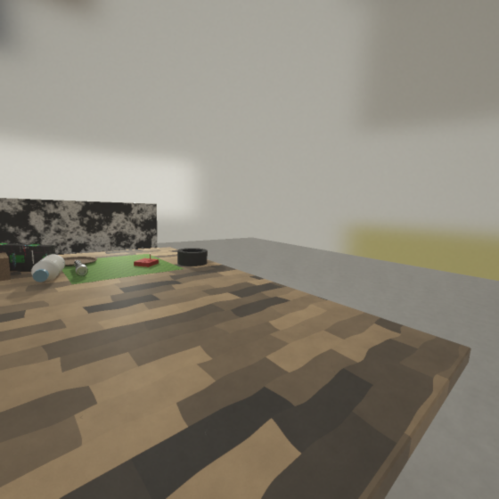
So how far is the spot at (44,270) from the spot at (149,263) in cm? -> 29.5
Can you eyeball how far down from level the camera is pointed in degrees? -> 9
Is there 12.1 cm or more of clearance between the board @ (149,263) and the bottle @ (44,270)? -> yes
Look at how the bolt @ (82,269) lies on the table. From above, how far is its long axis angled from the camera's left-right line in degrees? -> 52
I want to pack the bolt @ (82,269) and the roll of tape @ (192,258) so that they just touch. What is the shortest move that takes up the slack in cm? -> 28.2
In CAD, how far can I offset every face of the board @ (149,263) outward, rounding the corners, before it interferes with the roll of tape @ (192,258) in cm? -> 6.5
